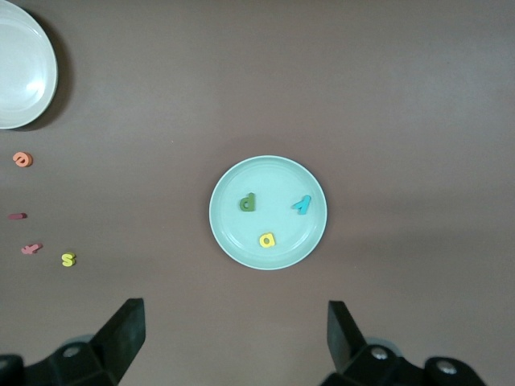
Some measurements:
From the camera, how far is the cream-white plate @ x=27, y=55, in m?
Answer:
Roughly 0.512 meters from the viewpoint.
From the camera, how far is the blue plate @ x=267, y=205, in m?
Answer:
Roughly 0.545 meters from the viewpoint.
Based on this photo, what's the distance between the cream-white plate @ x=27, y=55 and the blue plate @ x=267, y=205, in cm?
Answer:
About 47.1 centimeters, straight-line.
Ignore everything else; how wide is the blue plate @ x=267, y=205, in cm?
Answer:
Looks like 19.8 centimeters.
